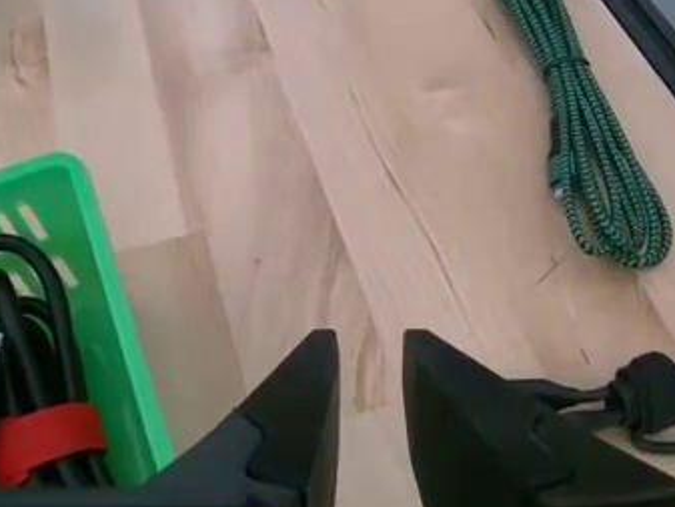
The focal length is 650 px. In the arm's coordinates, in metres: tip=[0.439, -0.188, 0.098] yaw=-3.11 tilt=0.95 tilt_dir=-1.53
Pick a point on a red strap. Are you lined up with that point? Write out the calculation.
Red strap: at (33, 437)
Going straight down, the gripper lands at: (358, 501)
Gap right in the image ≈ -0.083 m
Gap up in the image ≈ 0.007 m
Image right, in the arm's axes = (cos(yaw), sin(yaw)) = (cos(-3.11), sin(-3.11)) = (-1.000, -0.032)
Image up, in the arm's axes = (-sin(yaw), cos(yaw)) = (0.032, -1.000)
Move = gap right × image right + gap up × image up = -0.083 × (-1.000, -0.032) + 0.007 × (0.032, -1.000) = (0.083, -0.004) m
New position = tip + move = (0.439, -0.188) + (0.083, -0.004) = (0.522, -0.192) m
Distance to move = √(0.083² + (-0.004)²) = 0.083 m
Lined up (within 0.02 m)? 0.083 ≥ 0.02, so no
